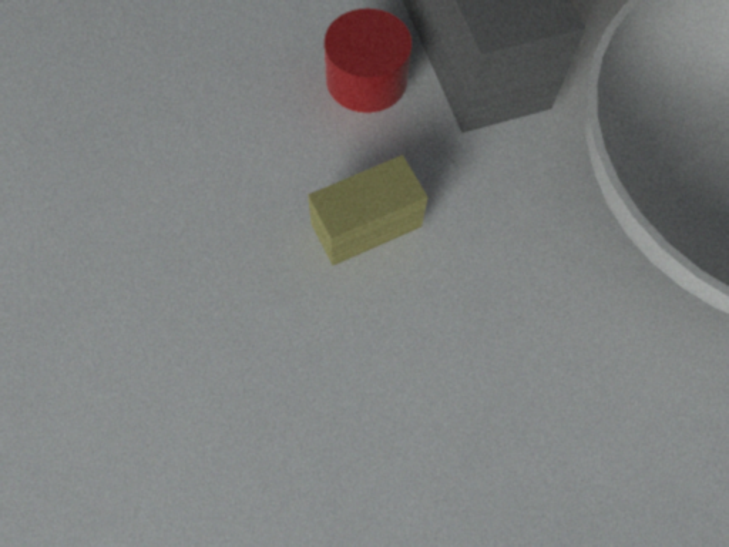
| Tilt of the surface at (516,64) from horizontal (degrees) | 90 |
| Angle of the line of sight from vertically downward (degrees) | 23 |
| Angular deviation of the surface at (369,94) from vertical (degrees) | 0 |
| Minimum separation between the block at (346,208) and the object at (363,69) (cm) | 3.6 |
